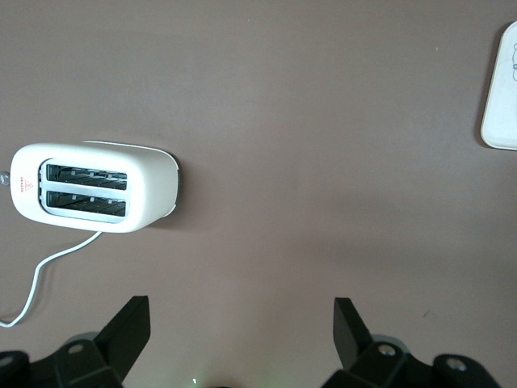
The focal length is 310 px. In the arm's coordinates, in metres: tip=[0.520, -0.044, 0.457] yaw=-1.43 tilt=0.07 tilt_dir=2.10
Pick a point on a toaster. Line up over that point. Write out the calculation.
Toaster: pixel (97, 187)
Going straight down, the gripper lands at: (271, 202)
Error right in the image ≈ -0.266 m
Error up in the image ≈ 0.046 m
Image right, in the arm's axes = (cos(yaw), sin(yaw)) = (cos(-1.43), sin(-1.43)) = (0.140, -0.990)
Image up, in the arm's axes = (-sin(yaw), cos(yaw)) = (0.990, 0.140)
Move = error right × image right + error up × image up = -0.266 × (0.140, -0.990) + 0.046 × (0.990, 0.140) = (0.008, 0.270) m
Goal = tip + move = (0.520, -0.044) + (0.008, 0.270) = (0.528, 0.226) m
Distance to move = √(0.008² + 0.270²) = 0.270 m
Lined up already (within 0.02 m)? 0.270 ≥ 0.02, so no
